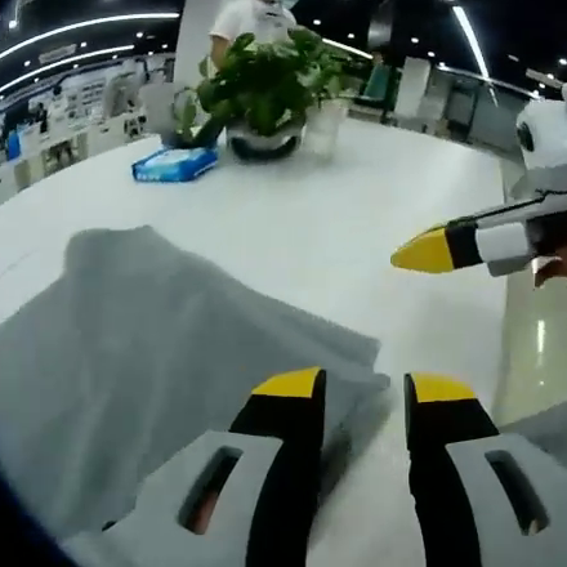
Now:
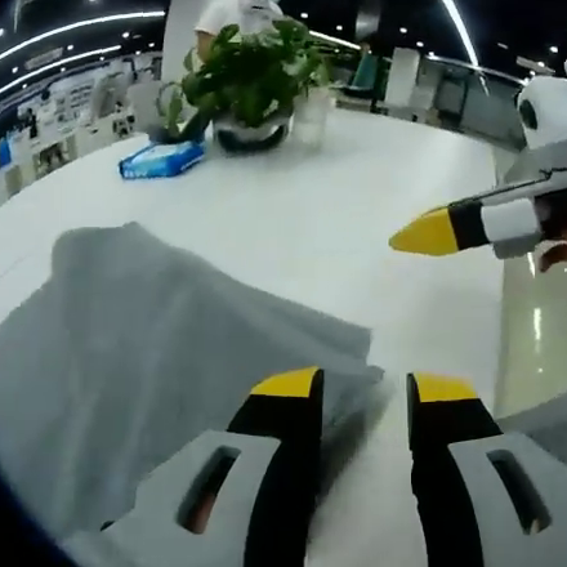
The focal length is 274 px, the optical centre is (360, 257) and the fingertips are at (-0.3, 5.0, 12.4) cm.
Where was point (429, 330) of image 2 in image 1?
[431, 340]
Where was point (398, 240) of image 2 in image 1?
[399, 257]
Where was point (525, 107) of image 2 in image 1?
[522, 130]
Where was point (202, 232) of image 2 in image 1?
[215, 238]
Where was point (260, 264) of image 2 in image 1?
[272, 273]
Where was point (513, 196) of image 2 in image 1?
[507, 219]
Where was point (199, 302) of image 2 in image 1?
[211, 307]
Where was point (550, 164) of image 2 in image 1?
[548, 185]
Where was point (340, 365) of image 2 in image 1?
[348, 372]
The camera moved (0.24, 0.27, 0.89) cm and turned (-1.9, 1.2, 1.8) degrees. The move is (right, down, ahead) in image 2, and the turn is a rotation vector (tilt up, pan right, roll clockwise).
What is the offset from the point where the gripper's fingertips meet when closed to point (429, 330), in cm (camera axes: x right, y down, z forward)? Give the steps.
In image 1: (431, 340)
Lens distortion: small
Corrected for the turn = (431, 340) rotated by (1.9, -1.2, -1.8) degrees = (427, 328)
Shift in x = 427 − 429 = -2 px, too small to triangulate
Estimated depth ≈ 20.2 cm
Right of the camera ≈ 5.4 cm
Down from the camera ≈ 5.6 cm
From the fingertips = (right, down, depth) − fingertips = (5.4, 5.6, 20.2) − (-0.3, 5.0, 12.4) = (5.7, 0.6, 7.8) cm
If I closed now, would that point be between the fingertips? no
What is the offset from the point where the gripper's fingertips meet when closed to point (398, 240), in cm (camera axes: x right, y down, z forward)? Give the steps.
In image 1: (399, 257)
Lens distortion: small
Corrected for the turn = (399, 257) rotated by (1.9, -1.2, -1.8) degrees = (393, 247)
Shift in y = 247 − 240 = 7 px, too small to triangulate
Estimated depth ≈ 17.5 cm
Right of the camera = (x − centre x) × depth / focal length = (398 − 360) × 17.5 / 274 = 2.4 cm
Down from the camera = (y − centre y) × depth / focal length = (240 − 257) × 17.5 / 274 = -1.1 cm
From the fingertips = (right, down, depth) − fingertips = (2.4, -1.1, 17.5) − (-0.3, 5.0, 12.4) = (2.7, -6.1, 5.1) cm
If I closed now, would that point be between the fingertips? no
